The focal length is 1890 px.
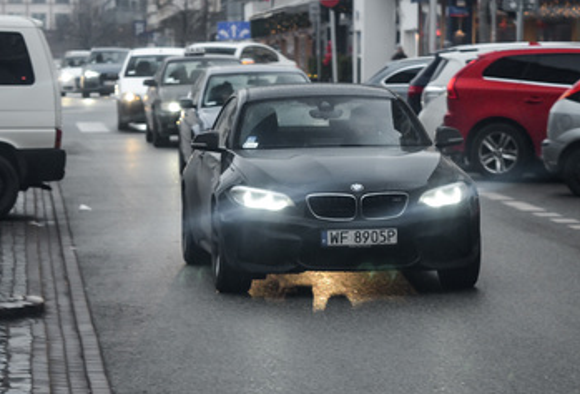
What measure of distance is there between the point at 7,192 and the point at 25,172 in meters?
0.26

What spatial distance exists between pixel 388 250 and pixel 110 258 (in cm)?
362

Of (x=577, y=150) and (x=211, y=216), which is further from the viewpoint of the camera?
(x=577, y=150)

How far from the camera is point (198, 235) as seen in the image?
1408cm

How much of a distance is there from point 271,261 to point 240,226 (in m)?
0.31

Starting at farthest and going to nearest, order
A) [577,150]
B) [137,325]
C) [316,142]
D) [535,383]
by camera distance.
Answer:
[577,150] → [316,142] → [137,325] → [535,383]

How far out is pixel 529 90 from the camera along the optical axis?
948 inches

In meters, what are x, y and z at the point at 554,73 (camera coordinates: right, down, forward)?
(3.39, -1.58, 24.22)

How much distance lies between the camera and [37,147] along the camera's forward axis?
1827cm

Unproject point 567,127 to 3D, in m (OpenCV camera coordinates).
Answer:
(3.18, -0.80, 21.63)

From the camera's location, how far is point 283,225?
40.3 ft

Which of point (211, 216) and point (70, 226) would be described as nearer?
point (211, 216)

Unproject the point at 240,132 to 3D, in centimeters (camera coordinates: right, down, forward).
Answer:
(-36, -47, 1370)

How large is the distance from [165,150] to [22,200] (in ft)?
36.7

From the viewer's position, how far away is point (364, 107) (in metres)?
13.8

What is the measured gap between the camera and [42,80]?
1814 centimetres

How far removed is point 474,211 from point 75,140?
80.6ft

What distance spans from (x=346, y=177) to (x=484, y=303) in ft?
4.02

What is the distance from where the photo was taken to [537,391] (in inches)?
343

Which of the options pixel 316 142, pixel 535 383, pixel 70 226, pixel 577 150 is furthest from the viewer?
pixel 577 150

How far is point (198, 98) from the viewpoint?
25.4m

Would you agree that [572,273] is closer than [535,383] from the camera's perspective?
No

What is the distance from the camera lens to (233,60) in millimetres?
34634
